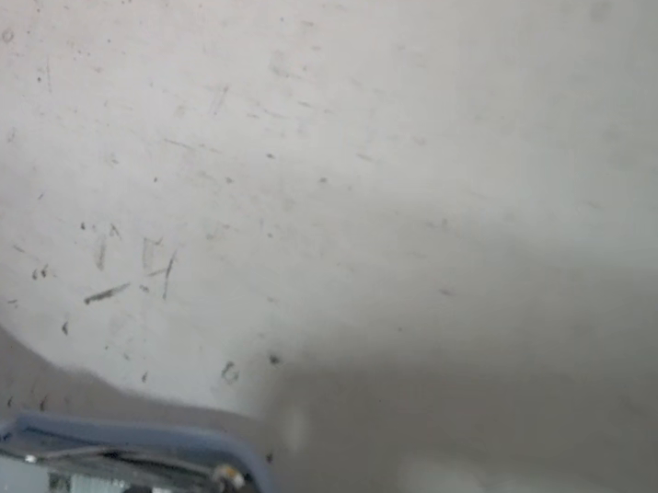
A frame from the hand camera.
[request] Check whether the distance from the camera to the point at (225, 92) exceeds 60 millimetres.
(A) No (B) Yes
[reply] B
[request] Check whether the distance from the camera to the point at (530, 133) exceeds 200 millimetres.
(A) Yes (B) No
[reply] B
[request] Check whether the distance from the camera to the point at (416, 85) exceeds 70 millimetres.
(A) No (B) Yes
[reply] B
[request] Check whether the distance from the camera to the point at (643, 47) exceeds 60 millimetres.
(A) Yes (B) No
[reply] A
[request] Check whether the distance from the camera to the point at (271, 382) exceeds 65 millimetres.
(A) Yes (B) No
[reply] A
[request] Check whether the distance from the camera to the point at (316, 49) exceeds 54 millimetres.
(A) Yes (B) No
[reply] A
